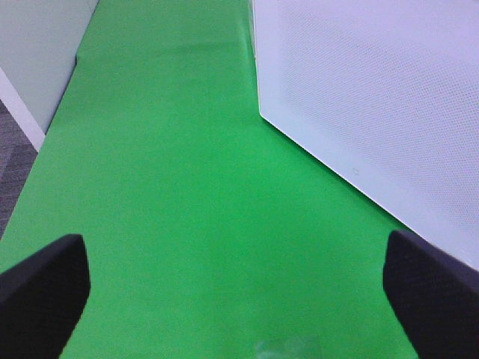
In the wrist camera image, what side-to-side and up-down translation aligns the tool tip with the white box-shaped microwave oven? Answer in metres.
0.128 m right and 0.020 m up
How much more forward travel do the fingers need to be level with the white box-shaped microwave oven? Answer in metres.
roughly 0.250 m
